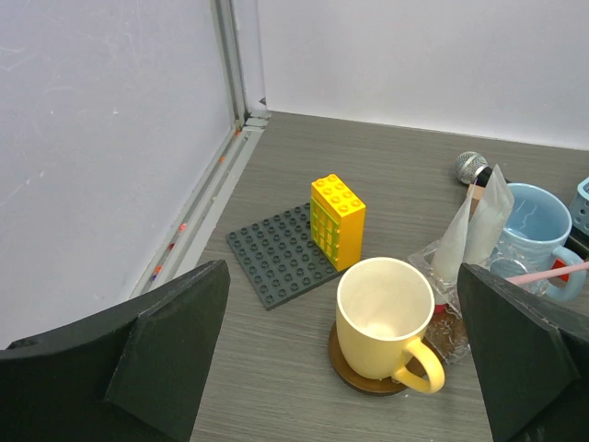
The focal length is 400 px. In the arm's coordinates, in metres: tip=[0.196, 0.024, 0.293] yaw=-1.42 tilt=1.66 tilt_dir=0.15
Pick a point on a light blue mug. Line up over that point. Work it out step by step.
Light blue mug: pixel (537, 229)
Spot straight below the gripper: below the picture
Offset right in the picture ≈ 0.243 m
Offset up in the picture ≈ 0.238 m
Picture right, in the arm's axes = (cos(yaw), sin(yaw)) = (cos(-1.42), sin(-1.42)) = (0.150, -0.989)
Picture up, in the arm's axes = (-sin(yaw), cos(yaw)) = (0.989, 0.150)
Move = offset right × picture right + offset up × picture up = 0.243 × (0.150, -0.989) + 0.238 × (0.989, 0.150) = (0.272, -0.205) m
New position = tip + move = (0.196, 0.024) + (0.272, -0.205) = (0.468, -0.181) m
Distance to move = √(0.272² + (-0.205)²) = 0.341 m
Lined up to begin with (within 0.02 m)? 0.341 ≥ 0.02, so no
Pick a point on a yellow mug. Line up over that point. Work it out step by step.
Yellow mug: pixel (385, 292)
Spot straight below the gripper: below the picture
Offset right in the picture ≈ 0.049 m
Offset up in the picture ≈ 0.130 m
Picture right, in the arm's axes = (cos(yaw), sin(yaw)) = (cos(-1.42), sin(-1.42)) = (0.150, -0.989)
Picture up, in the arm's axes = (-sin(yaw), cos(yaw)) = (0.989, 0.150)
Move = offset right × picture right + offset up × picture up = 0.049 × (0.150, -0.989) + 0.130 × (0.989, 0.150) = (0.136, -0.029) m
New position = tip + move = (0.196, 0.024) + (0.136, -0.029) = (0.332, -0.005) m
Distance to move = √(0.136² + (-0.029)²) = 0.139 m
Lined up to begin with (within 0.02 m)? 0.139 ≥ 0.02, so no
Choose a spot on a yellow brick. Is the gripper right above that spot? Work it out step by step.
Yellow brick: pixel (336, 204)
Spot straight below the gripper: below the picture
Offset right in the picture ≈ 0.000 m
Offset up in the picture ≈ 0.228 m
Picture right, in the arm's axes = (cos(yaw), sin(yaw)) = (cos(-1.42), sin(-1.42)) = (0.150, -0.989)
Picture up, in the arm's axes = (-sin(yaw), cos(yaw)) = (0.989, 0.150)
Move = offset right × picture right + offset up × picture up = 0.000 × (0.150, -0.989) + 0.228 × (0.989, 0.150) = (0.225, 0.034) m
New position = tip + move = (0.196, 0.024) + (0.225, 0.034) = (0.421, 0.058) m
Distance to move = √(0.225² + 0.034²) = 0.228 m
Lined up (within 0.02 m)? 0.228 ≥ 0.02, so no
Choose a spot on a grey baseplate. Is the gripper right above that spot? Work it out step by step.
Grey baseplate: pixel (287, 267)
Spot straight below the gripper: below the picture
Offset right in the picture ≈ -0.056 m
Offset up in the picture ≈ 0.216 m
Picture right, in the arm's axes = (cos(yaw), sin(yaw)) = (cos(-1.42), sin(-1.42)) = (0.150, -0.989)
Picture up, in the arm's axes = (-sin(yaw), cos(yaw)) = (0.989, 0.150)
Move = offset right × picture right + offset up × picture up = -0.056 × (0.150, -0.989) + 0.216 × (0.989, 0.150) = (0.205, 0.088) m
New position = tip + move = (0.196, 0.024) + (0.205, 0.088) = (0.401, 0.112) m
Distance to move = √(0.205² + 0.088²) = 0.223 m
Lined up (within 0.02 m)? 0.223 ≥ 0.02, so no
